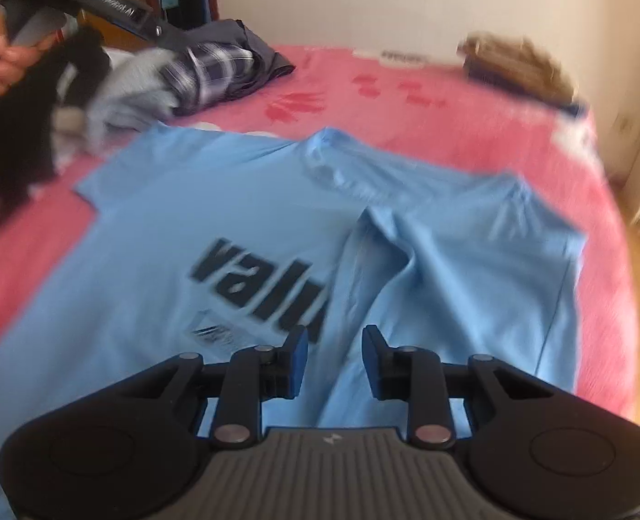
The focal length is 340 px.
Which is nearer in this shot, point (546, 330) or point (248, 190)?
point (546, 330)

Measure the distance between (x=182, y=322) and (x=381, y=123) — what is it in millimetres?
352

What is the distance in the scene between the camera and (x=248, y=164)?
0.357m

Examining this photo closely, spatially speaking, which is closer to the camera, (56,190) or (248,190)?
(248,190)

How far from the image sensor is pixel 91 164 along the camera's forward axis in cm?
42.1

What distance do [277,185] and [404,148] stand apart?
156 mm

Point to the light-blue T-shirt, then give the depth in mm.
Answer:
[244,227], 290 mm

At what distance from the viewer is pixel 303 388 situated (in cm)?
18.8

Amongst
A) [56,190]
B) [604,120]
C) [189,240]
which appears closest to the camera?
[189,240]

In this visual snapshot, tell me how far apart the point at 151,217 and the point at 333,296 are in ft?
0.682

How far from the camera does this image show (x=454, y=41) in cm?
116.5

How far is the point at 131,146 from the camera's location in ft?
1.423

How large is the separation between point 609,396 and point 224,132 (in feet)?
1.633

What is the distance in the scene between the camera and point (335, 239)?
268mm

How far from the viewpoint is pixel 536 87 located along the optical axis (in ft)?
1.499

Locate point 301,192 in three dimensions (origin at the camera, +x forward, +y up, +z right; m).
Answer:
(0.315, 0.063, -0.017)

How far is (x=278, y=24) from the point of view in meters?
1.520

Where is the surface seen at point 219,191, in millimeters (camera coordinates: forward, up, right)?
(329, 69, -101)
